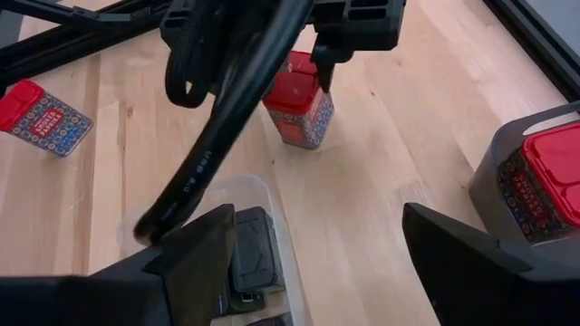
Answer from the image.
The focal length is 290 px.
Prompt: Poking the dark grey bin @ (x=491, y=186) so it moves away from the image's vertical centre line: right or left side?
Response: Left

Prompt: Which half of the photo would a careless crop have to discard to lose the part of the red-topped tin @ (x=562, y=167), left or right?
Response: Right

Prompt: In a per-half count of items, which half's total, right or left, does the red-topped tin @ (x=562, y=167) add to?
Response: Right

